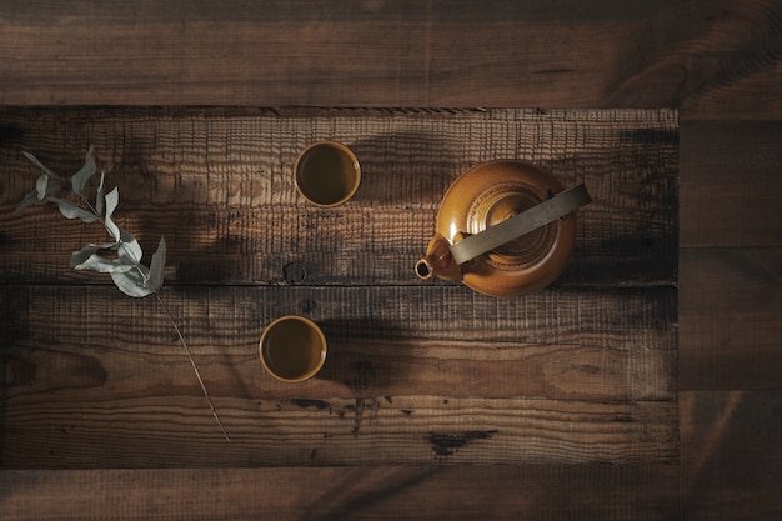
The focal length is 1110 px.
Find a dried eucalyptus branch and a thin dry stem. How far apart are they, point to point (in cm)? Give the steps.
Dried eucalyptus branch: pixel (120, 244), depth ≈ 113.7 cm
Thin dry stem: pixel (194, 366), depth ≈ 117.7 cm
Difference across the image ≈ 14.6 cm
Depth difference = 117.7 − 113.7 = 4.0 cm
Distance = √(difference across the image² + depth difference²) = √(14.6² + 4.0²) = 15.1 cm
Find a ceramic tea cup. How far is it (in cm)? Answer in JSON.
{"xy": [292, 349], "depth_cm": 117.0}
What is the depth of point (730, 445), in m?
1.32
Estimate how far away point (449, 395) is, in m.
1.19
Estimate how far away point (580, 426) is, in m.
1.19
